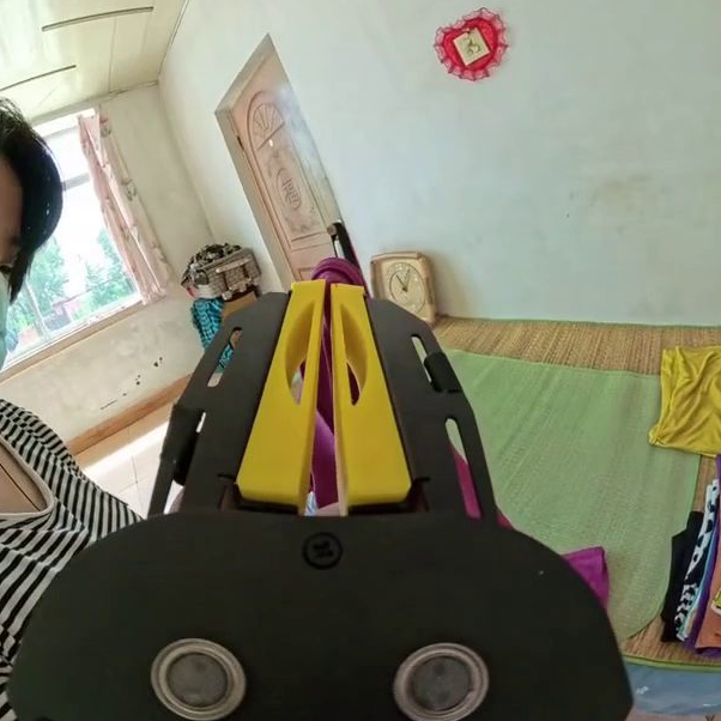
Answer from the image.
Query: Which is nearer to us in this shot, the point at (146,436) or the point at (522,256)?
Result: It looks like the point at (522,256) is nearer.
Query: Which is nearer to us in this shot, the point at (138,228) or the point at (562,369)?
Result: It looks like the point at (562,369) is nearer.
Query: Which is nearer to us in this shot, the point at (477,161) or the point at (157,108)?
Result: It looks like the point at (477,161) is nearer.
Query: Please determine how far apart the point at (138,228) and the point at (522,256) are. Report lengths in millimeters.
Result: Best guess: 3114 millimeters.
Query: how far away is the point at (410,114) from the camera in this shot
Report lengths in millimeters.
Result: The point at (410,114) sits about 1051 millimeters away.
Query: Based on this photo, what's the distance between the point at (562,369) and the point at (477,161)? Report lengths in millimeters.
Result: It comes to 752 millimeters.
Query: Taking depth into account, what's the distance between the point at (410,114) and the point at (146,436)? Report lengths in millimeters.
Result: Roughly 3059 millimeters in a straight line.
